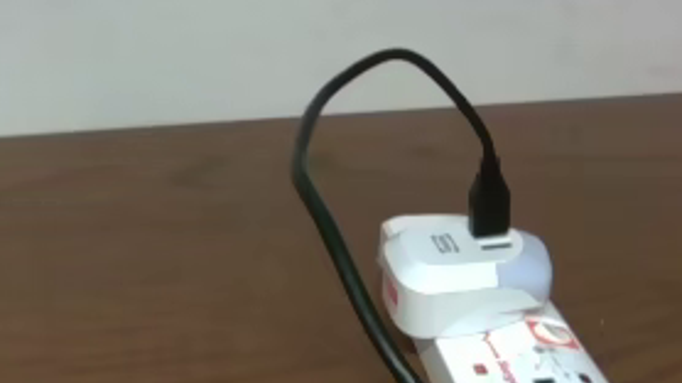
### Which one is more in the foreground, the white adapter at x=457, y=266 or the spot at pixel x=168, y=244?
the white adapter at x=457, y=266

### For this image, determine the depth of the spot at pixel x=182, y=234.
46.2 cm

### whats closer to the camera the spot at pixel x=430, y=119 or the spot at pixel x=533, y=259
the spot at pixel x=533, y=259

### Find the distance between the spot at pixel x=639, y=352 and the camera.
38.1 cm

